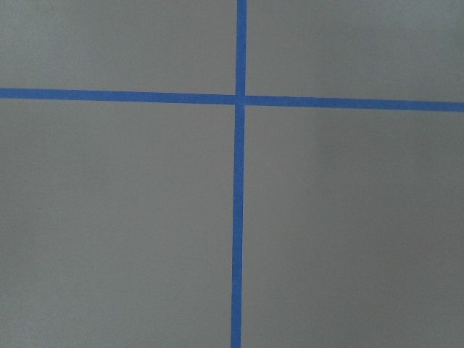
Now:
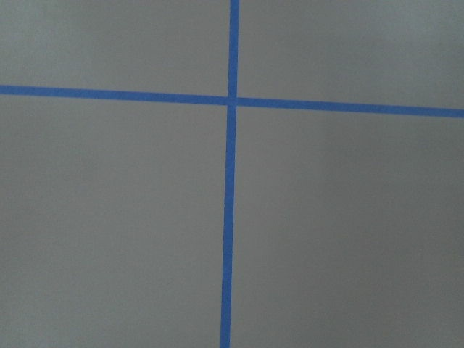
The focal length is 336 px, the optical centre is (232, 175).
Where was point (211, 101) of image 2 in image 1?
[218, 100]
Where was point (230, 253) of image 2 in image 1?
[241, 258]
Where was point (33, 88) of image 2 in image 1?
[30, 90]
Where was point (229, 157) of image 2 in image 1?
[238, 159]
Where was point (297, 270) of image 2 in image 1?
[309, 273]
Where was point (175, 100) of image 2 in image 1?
[180, 100]
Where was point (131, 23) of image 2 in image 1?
[131, 17]
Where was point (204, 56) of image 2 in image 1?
[209, 52]
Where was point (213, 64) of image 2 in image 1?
[219, 61]
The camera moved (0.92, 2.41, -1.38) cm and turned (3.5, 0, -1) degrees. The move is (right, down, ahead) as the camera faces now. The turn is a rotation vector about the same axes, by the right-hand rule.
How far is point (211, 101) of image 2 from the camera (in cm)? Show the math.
In image 1: (218, 100)
Lens distortion: small
With the camera's turn undone = (218, 100) rotated by (-3.5, 0, 1) degrees = (219, 121)
Shift in y = 121 - 101 = 20 px
Pixels from centre = 121 - 175 = -54 px
Depth = (focal length * move down - pixels from centre * move ahead) / shift = (336 * 2.41 - (-54) * (-1.38)) / 20 = (809.76 - 74.52) / 20 = 735.24 / 20 = 36.8 cm
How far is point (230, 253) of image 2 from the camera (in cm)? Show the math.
In image 1: (241, 258)
Lens distortion: small
With the camera's turn undone = (241, 258) rotated by (-3.5, 0, 1) degrees = (239, 280)
Shift in y = 280 - 253 = 27 px
Pixels from centre = 280 - 175 = 105 px
Depth = (focal length * move down - pixels from centre * move ahead) / shift = (336 * 2.41 - 105 * (-1.38)) / 27 = (809.76 - (-144.9)) / 27 = 954.66 / 27 = 35.4 cm
